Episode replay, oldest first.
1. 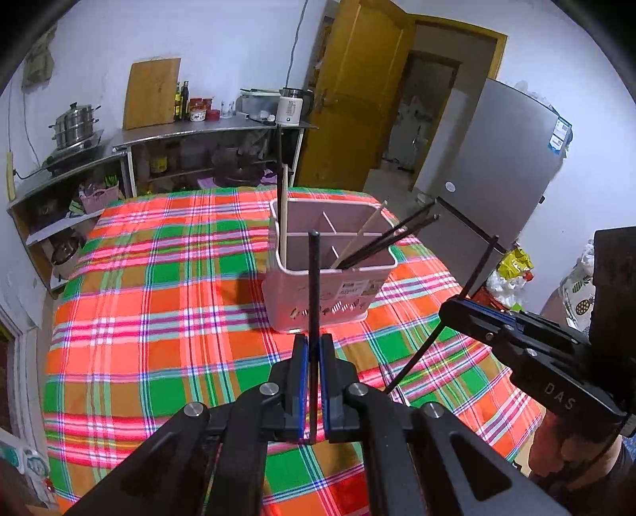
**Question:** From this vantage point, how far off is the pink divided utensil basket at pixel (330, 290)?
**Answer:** 0.281 metres

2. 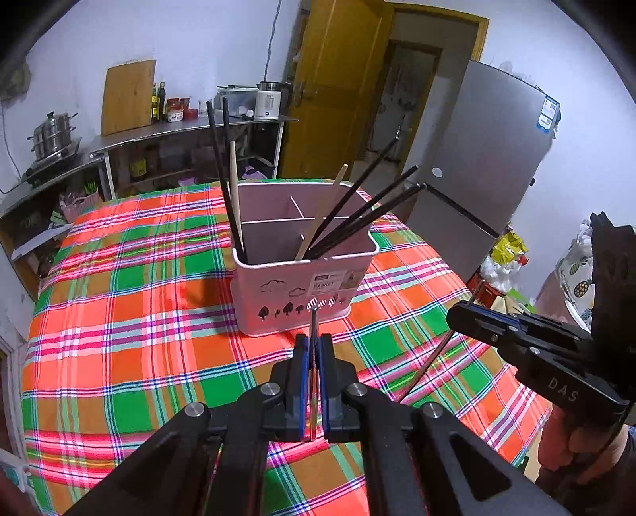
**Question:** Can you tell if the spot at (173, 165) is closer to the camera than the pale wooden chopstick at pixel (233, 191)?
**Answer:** no

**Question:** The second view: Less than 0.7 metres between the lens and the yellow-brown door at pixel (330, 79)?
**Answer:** no

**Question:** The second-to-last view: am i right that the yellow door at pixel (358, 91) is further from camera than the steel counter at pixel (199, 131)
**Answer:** yes

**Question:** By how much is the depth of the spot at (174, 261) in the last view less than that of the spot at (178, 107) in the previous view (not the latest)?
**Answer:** 0.719 metres

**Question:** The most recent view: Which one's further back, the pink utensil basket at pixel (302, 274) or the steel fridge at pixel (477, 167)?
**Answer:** the steel fridge

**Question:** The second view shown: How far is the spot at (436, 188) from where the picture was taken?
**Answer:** 1.089 metres

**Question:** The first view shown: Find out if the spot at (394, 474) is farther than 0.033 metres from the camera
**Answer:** yes

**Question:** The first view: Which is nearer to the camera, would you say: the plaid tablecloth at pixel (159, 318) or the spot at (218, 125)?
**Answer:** the plaid tablecloth at pixel (159, 318)

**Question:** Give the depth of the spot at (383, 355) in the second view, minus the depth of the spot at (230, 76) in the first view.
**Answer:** -0.825 metres

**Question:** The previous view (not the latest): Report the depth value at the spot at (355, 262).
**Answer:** 0.254 metres

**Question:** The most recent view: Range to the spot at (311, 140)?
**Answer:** 1.570 metres

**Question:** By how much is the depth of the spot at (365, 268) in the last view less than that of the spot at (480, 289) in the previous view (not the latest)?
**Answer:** 0.941 metres

